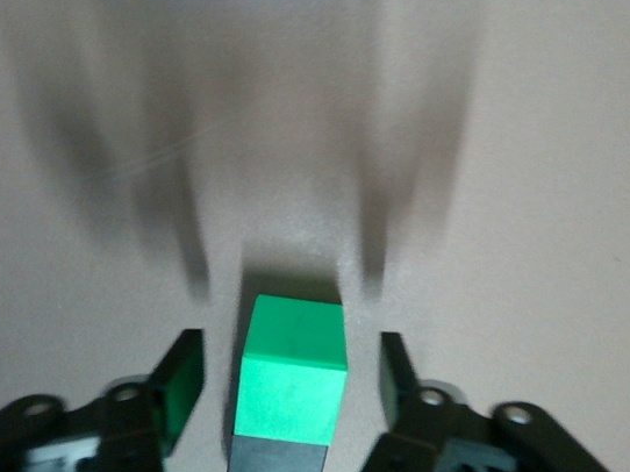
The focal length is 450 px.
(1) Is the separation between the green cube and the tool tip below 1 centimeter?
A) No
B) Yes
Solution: A)
